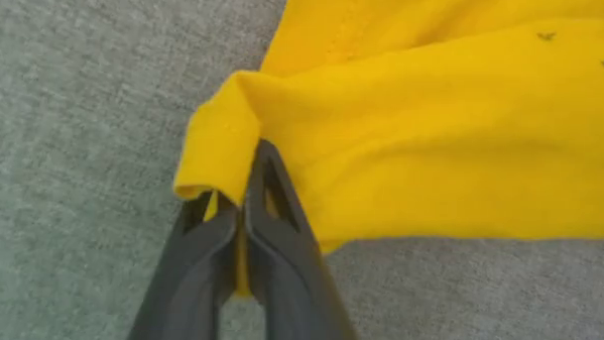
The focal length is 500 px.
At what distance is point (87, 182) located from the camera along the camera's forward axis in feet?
0.34

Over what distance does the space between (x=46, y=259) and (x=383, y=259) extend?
8.0 centimetres

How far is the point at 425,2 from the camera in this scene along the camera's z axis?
0.12 meters

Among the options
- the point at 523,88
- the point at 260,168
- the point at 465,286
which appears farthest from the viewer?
the point at 465,286

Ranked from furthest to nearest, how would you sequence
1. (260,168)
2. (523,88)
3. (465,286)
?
1. (465,286)
2. (523,88)
3. (260,168)

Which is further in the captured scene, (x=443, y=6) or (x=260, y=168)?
(x=443, y=6)

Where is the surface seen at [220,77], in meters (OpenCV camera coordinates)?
(-0.019, -0.021, 0.111)

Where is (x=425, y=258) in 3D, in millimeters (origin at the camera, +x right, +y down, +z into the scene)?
(32, 23, 140)

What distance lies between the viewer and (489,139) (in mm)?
122

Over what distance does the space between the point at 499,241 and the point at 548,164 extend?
0.03 metres

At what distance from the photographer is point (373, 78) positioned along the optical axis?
11.1 centimetres

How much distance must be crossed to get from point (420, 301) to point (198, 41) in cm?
8.8

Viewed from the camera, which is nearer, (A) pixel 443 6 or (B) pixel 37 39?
(B) pixel 37 39

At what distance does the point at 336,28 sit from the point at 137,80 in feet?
0.15

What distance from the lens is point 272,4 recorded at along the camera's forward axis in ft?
0.37

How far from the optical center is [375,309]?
0.14 metres

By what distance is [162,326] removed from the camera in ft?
0.21

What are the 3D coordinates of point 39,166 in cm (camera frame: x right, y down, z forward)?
(-5.3, 0.0, 9.8)

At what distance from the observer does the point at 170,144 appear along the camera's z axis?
10.9cm

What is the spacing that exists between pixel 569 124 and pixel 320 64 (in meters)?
0.07

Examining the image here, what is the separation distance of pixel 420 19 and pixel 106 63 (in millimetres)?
74

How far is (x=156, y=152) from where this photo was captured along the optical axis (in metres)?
0.11

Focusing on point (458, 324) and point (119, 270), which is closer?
point (119, 270)
